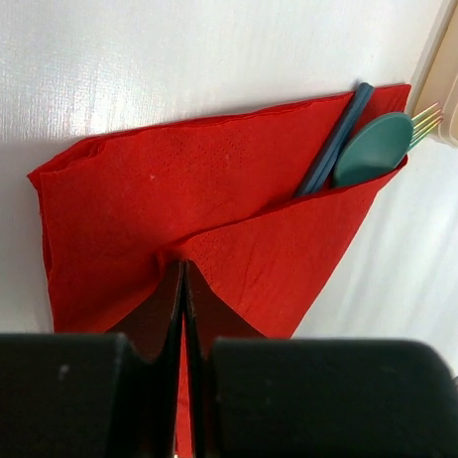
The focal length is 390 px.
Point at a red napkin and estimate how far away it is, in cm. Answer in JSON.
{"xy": [125, 194], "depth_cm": 12.5}
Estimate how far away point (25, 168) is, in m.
0.106
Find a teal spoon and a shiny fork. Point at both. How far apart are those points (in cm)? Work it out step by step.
Teal spoon: pixel (377, 150), depth ≈ 18.6 cm
Shiny fork: pixel (427, 120), depth ≈ 20.4 cm
Offset across the image ≈ 4.0 cm
Depth offset = 20.4 - 18.6 = 1.8 cm
Straight-line distance = √(offset across the image² + depth offset²) = √(4.0² + 1.8²) = 4.4 cm
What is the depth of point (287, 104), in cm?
15.5
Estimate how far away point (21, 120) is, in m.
0.101
